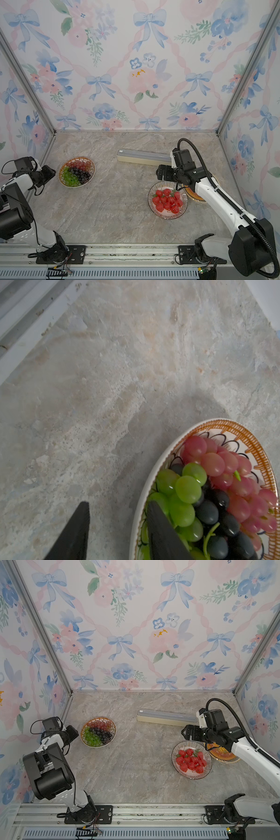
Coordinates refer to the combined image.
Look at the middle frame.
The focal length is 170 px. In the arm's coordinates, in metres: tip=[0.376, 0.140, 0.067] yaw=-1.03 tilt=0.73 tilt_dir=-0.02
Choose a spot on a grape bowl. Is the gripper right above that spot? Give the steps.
Grape bowl: pixel (258, 448)
Where the gripper would land: (91, 483)
Gap right in the picture ≈ 0.179 m
Gap up in the picture ≈ 0.024 m
Picture right, in the arm's axes = (cos(yaw), sin(yaw)) = (cos(-1.03), sin(-1.03)) = (0.515, -0.857)
Picture up, in the arm's axes = (-sin(yaw), cos(yaw)) = (0.857, 0.515)
Move = gap right × picture right + gap up × picture up = 0.179 × (0.515, -0.857) + 0.024 × (0.857, 0.515) = (0.113, -0.141) m
Goal = tip + move = (0.376, 0.140) + (0.113, -0.141) = (0.489, -0.001) m
Length of the move = √(0.113² + (-0.141)²) = 0.181 m
Lined up (within 0.02 m)? 0.181 ≥ 0.02, so no
